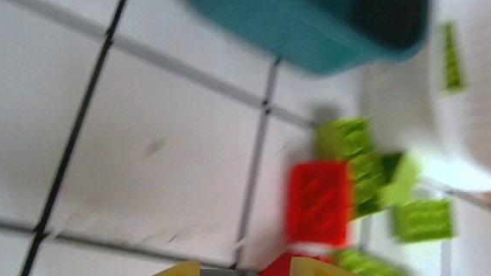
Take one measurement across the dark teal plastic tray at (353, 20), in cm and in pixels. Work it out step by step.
Actual size ~ 14.3 cm
Edge pixels: (194, 8), (427, 8)
Apparent size = 427 - 194 = 233 px
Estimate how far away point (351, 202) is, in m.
0.22
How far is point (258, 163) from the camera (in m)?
0.21
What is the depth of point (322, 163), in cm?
20.4
